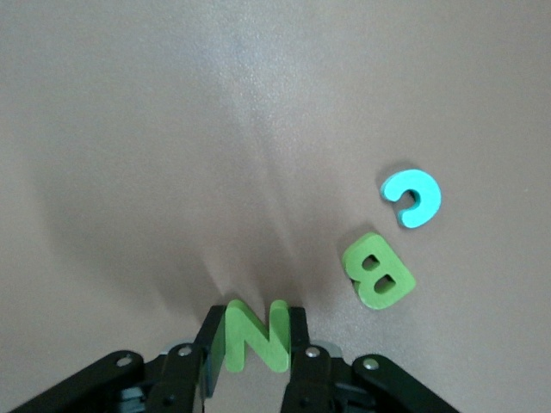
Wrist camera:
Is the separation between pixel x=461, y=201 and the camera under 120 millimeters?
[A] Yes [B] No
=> B
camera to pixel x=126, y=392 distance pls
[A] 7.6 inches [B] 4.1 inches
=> B
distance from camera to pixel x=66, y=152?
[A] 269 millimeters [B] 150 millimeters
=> B
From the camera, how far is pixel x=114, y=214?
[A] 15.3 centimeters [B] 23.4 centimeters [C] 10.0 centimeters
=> A
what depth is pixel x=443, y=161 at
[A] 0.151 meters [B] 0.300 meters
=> A
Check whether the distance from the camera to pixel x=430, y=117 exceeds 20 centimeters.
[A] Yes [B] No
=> B
